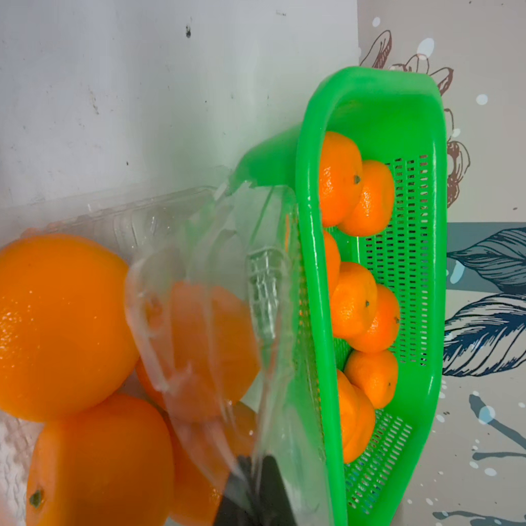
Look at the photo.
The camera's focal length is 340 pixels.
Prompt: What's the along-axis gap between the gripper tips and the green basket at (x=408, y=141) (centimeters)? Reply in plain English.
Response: Projected onto the approach axis, the distance from the fingertips to the green basket at (x=408, y=141) comes to 31.9 centimeters.

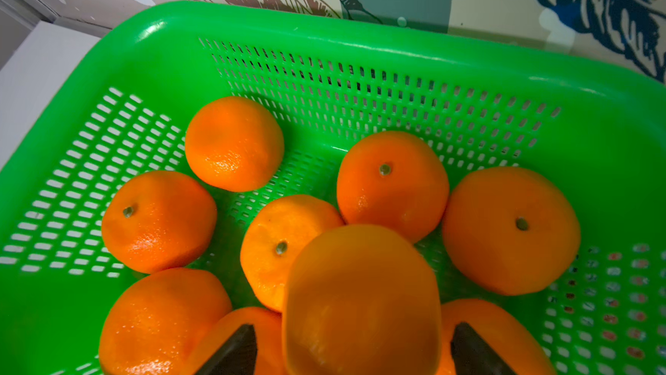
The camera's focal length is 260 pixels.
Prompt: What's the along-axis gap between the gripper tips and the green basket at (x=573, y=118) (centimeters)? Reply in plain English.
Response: Projected onto the approach axis, the distance from the fingertips to the green basket at (x=573, y=118) comes to 7.0 centimeters.

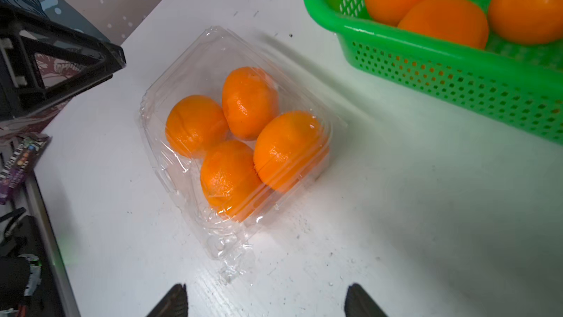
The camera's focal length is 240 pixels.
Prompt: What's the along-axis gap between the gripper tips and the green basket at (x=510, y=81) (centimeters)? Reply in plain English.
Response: Projected onto the approach axis, the distance from the fingertips to the green basket at (x=510, y=81) comes to 9.7 centimeters.

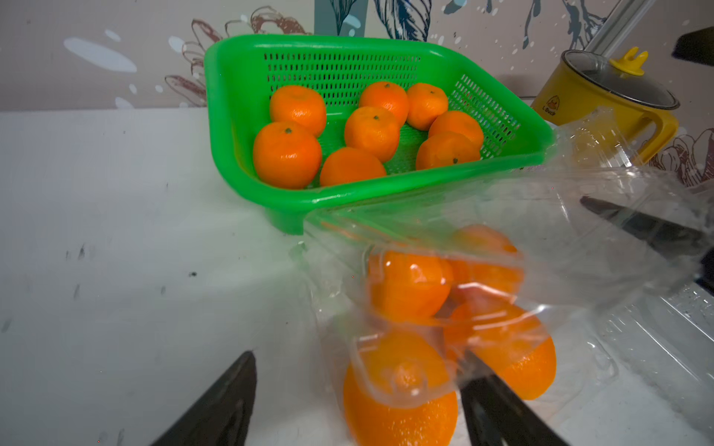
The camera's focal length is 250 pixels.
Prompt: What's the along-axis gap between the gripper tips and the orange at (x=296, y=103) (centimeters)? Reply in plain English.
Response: Projected onto the approach axis, the distance from the fingertips to the orange at (x=296, y=103) comes to 27.4 centimeters.

